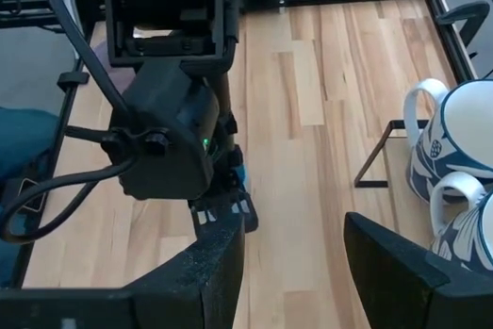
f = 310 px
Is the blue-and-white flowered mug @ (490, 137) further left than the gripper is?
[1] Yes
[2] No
2
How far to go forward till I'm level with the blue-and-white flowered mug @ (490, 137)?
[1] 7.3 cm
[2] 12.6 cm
2
